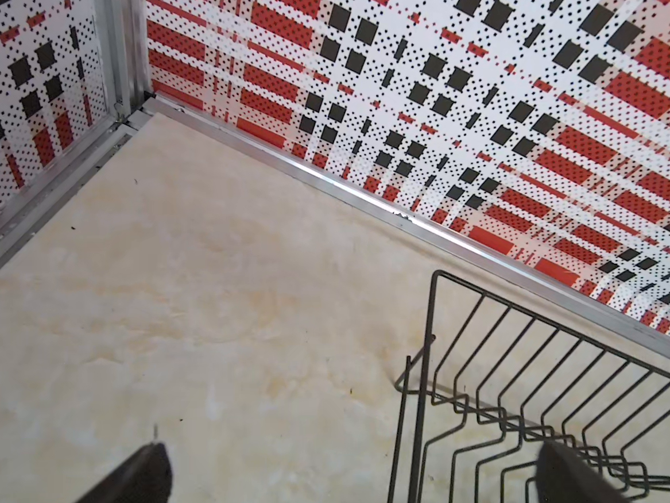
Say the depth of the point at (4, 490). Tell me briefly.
Estimated at 26.5 cm.

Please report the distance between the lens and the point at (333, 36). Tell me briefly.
About 41.6 cm.

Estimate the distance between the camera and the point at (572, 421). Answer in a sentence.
I'd estimate 43.0 cm.

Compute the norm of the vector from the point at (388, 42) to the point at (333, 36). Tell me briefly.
Estimated: 6.0 cm.

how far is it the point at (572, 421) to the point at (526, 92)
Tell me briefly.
Close to 34.7 cm.

